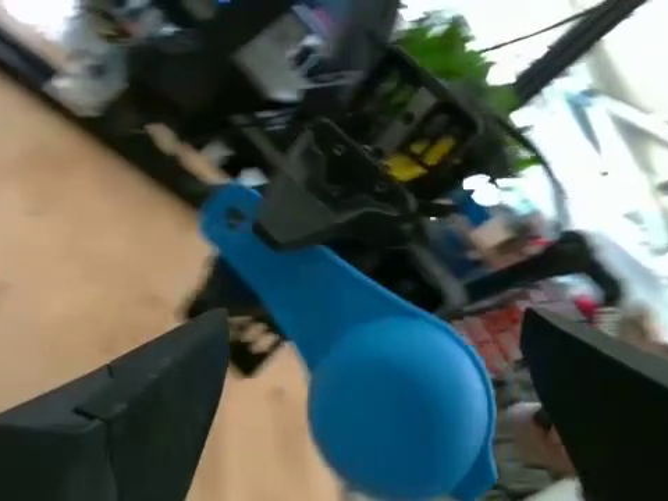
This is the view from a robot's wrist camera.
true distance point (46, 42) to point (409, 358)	71.0 centimetres
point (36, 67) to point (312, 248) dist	56.2 centimetres
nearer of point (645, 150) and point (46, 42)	point (46, 42)
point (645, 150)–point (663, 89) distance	52.2 centimetres
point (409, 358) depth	13.4 centimetres
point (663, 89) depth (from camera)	377.8 centimetres
